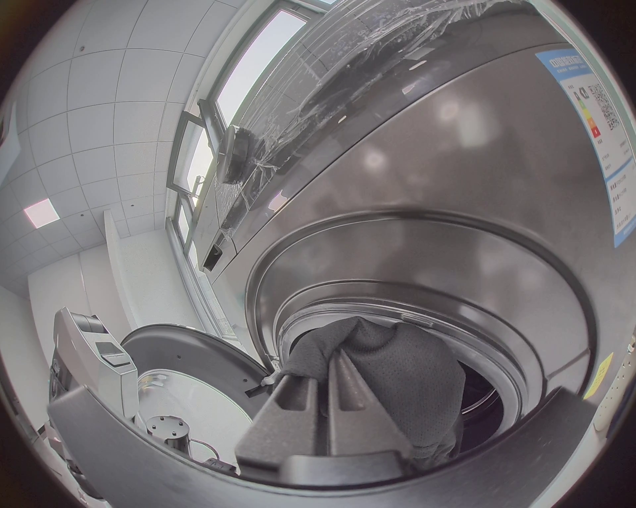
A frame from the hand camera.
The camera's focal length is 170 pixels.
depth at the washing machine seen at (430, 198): 7 cm.
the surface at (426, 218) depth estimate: 8 cm.
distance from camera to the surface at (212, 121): 132 cm.
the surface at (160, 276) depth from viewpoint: 246 cm.
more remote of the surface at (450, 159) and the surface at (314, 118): The surface at (314, 118).
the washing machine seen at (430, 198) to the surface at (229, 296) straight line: 31 cm.
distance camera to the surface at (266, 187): 13 cm.
